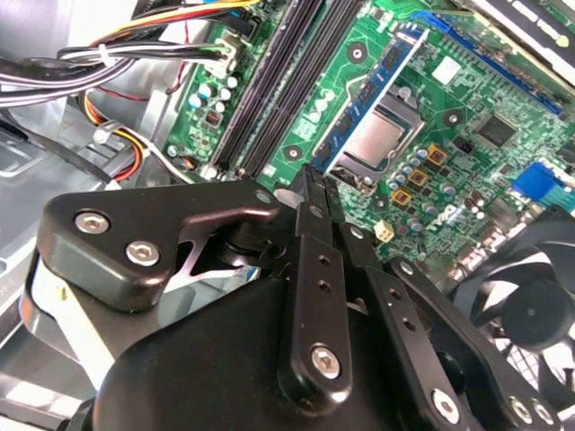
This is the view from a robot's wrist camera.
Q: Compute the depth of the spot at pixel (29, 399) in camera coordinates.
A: around 0.197 meters
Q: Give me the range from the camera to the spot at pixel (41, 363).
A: around 0.210 meters
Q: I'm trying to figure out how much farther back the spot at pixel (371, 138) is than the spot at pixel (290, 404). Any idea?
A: around 0.169 meters
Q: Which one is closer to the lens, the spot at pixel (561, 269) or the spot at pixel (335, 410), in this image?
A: the spot at pixel (335, 410)
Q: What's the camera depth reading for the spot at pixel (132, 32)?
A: around 0.166 meters
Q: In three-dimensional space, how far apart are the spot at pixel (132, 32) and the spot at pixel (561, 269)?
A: around 0.245 meters
